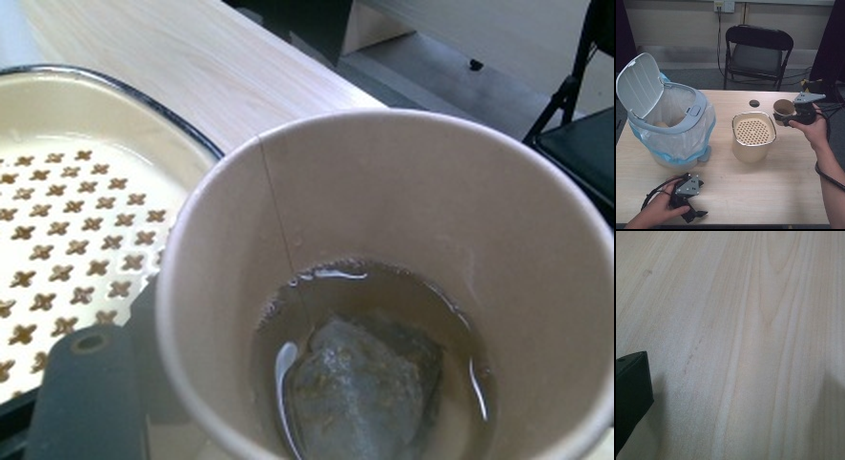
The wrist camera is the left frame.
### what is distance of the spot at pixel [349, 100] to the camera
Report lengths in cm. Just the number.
42.2

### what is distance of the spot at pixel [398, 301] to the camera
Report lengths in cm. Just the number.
14.7

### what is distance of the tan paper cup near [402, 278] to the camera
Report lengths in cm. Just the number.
14.8

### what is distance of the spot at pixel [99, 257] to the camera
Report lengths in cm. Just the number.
14.7

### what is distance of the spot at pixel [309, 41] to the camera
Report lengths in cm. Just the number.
153.5

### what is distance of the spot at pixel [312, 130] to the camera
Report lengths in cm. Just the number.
9.7

